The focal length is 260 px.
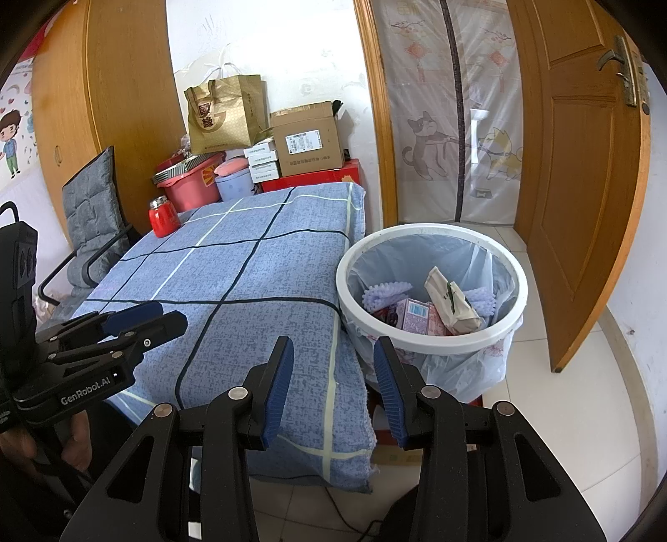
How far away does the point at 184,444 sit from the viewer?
2.42 inches

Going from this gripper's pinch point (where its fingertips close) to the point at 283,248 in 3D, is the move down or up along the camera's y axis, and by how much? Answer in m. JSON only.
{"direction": "up", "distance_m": 0.085}

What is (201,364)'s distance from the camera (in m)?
0.233

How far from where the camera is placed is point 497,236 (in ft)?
4.107

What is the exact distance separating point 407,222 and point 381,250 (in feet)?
3.927

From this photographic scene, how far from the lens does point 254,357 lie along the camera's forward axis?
9.18 inches

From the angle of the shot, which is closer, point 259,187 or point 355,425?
point 355,425

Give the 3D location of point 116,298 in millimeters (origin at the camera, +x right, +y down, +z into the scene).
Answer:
(-427, 35, 377)

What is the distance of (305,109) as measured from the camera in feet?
2.556

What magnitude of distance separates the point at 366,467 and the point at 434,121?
141.3cm

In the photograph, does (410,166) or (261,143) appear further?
(410,166)

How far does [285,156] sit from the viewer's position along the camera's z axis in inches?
35.48

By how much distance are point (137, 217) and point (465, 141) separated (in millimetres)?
1610

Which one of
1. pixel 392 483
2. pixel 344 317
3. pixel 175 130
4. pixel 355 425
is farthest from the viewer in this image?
pixel 175 130

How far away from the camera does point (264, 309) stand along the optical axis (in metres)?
0.282

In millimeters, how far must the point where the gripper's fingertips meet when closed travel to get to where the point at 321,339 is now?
121

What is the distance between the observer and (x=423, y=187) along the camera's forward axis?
1320 millimetres

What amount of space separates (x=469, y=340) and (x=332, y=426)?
14.2cm

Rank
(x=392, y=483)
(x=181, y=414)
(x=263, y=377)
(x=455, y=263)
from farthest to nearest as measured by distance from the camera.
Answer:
(x=392, y=483) > (x=455, y=263) > (x=263, y=377) > (x=181, y=414)

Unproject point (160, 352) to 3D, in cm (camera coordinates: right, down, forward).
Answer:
(-20.6, 8.6, 25.0)

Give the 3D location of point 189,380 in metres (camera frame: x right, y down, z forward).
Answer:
(-0.143, 0.101, 0.216)

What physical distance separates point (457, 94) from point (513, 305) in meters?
1.282

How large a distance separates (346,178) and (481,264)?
2.376 ft

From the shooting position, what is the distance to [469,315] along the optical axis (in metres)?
0.269

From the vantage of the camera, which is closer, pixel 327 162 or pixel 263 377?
pixel 263 377

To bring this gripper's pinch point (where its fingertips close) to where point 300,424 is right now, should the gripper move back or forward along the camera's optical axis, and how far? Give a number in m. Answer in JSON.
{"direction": "forward", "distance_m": 0.062}

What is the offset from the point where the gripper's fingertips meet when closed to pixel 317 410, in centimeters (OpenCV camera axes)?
(-1.3, 7.3, 6.9)
